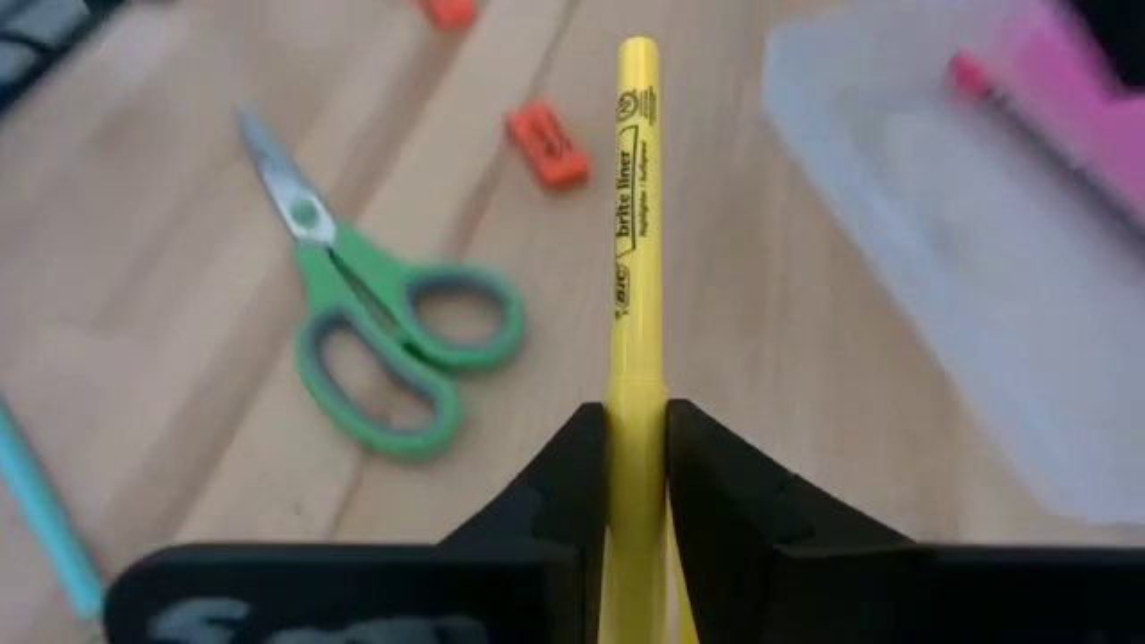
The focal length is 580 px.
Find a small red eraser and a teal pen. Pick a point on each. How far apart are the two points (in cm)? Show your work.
Small red eraser: at (559, 161), depth: about 24.2 cm
Teal pen: at (25, 480), depth: about 17.9 cm
Gap across the image: about 20.2 cm
Depth gap = 24.2 - 17.9 = 6.3 cm
Straight-line distance = sqrt(gap across the image^2 + depth gap^2) = sqrt(20.2^2 + 6.3^2) = 21.2 cm
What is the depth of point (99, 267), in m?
0.22
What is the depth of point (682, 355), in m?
0.20
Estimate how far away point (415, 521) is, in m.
0.18
